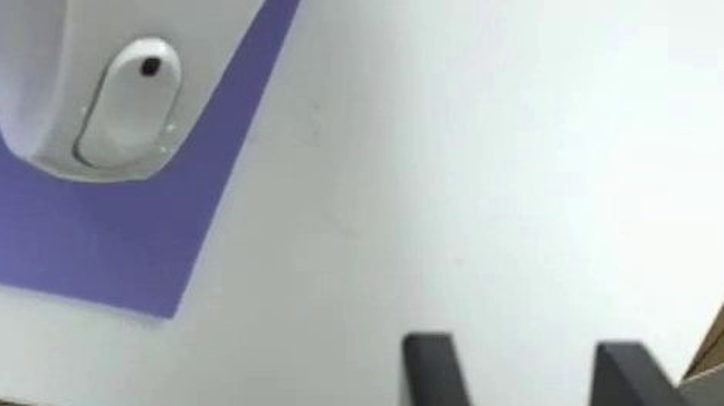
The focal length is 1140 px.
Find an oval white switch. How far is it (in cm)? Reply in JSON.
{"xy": [144, 72], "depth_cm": 23.9}
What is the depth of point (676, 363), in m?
0.598
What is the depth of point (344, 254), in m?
0.488
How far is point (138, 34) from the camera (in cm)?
23.5
